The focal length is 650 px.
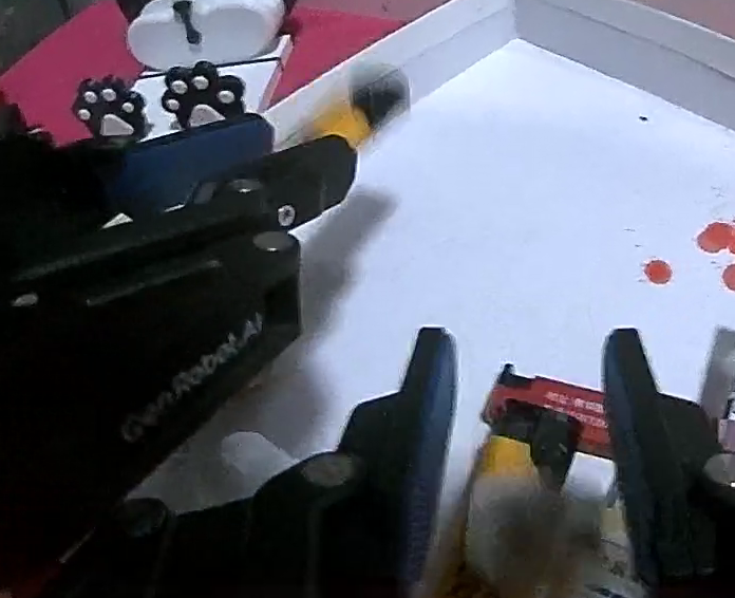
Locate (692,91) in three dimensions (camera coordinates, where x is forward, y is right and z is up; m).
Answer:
(0.252, 0.143, 0.091)

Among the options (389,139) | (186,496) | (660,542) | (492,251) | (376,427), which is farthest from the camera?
(389,139)

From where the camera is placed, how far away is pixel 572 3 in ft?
0.910

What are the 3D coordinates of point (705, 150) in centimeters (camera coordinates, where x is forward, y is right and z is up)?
(24.4, 14.3, 6.1)

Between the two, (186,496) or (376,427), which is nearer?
(376,427)

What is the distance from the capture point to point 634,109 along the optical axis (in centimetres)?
26.9

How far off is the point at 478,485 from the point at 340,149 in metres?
0.096

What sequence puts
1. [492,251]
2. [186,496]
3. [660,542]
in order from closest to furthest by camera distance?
[660,542], [186,496], [492,251]

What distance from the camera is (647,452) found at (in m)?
0.080

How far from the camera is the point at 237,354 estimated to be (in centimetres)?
10.2

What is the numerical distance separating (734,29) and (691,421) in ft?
0.819

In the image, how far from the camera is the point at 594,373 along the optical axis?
0.202 m

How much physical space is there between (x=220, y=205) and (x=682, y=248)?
171 millimetres

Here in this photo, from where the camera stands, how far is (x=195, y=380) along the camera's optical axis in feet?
0.311

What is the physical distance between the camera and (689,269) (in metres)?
0.213

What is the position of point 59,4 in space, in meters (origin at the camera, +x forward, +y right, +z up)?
(0.501, -0.295, 0.242)

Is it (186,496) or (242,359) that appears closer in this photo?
(242,359)

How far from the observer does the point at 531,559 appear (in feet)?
0.515

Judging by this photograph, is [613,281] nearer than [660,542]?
No

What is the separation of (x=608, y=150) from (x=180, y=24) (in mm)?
249

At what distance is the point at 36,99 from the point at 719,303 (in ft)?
1.463

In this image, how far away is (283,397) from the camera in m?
0.227

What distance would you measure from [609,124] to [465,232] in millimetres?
87
